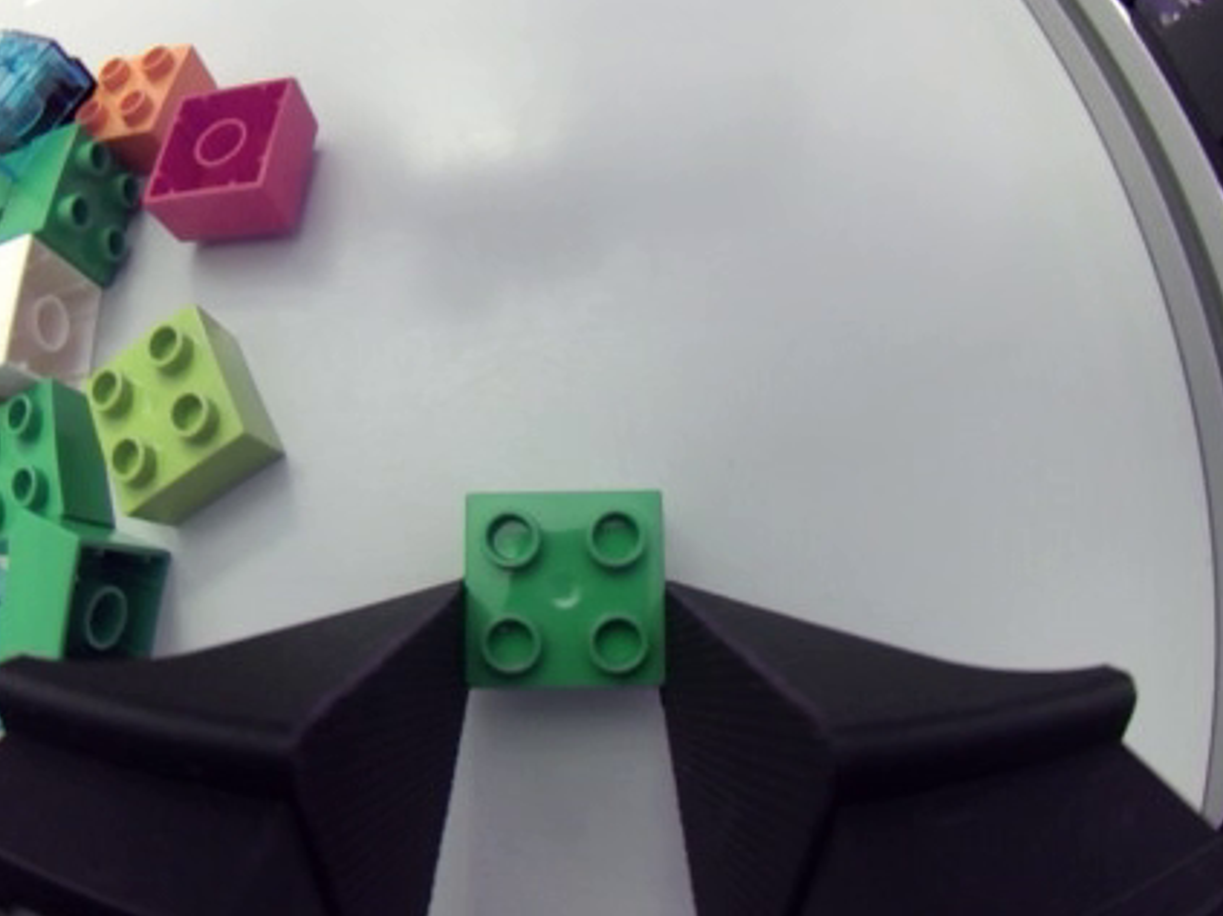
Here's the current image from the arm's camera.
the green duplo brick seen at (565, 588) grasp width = 3.2 cm
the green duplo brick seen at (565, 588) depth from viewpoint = 10.1 cm
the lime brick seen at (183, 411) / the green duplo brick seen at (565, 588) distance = 7.7 cm
